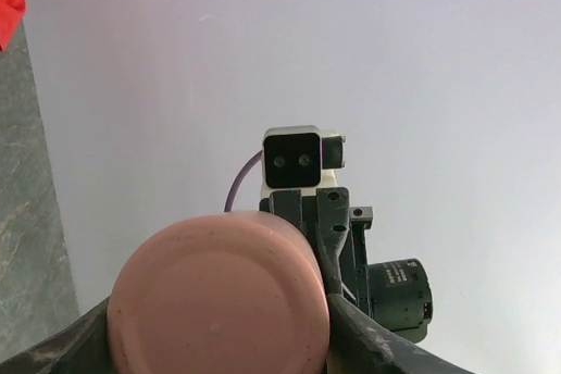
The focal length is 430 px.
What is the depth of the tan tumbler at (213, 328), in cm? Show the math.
Physical span ≈ 5.9 cm
Edge pixels: (110, 343), (328, 312)
Apparent span = √((328 - 110)² + (343 - 312)²) = 220 px
Depth = focal length × physical span / apparent span = 430 × 5.9 / 220 = 11.5 cm
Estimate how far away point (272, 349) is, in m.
0.110
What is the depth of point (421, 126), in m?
0.641
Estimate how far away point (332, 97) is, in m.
0.643
